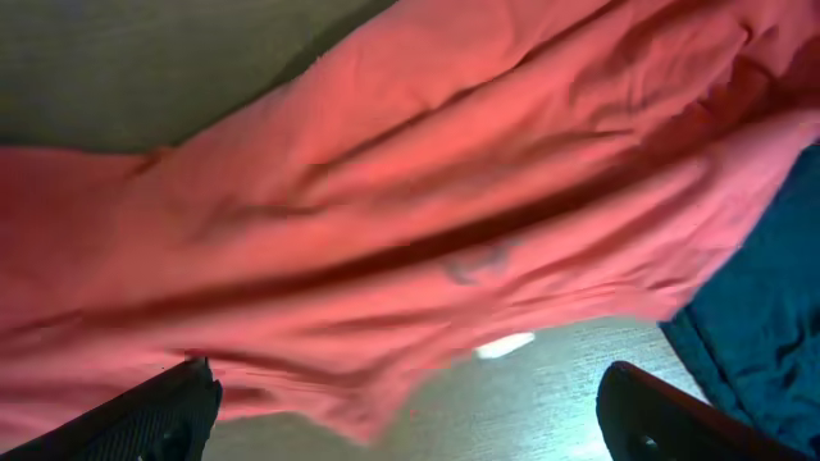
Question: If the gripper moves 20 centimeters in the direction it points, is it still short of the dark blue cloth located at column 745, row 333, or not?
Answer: no

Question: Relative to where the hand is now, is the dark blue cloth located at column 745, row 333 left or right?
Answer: right

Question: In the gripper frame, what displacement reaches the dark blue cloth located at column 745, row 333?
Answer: right: 23.2 centimeters / down: 11.2 centimeters / forward: 15.8 centimeters

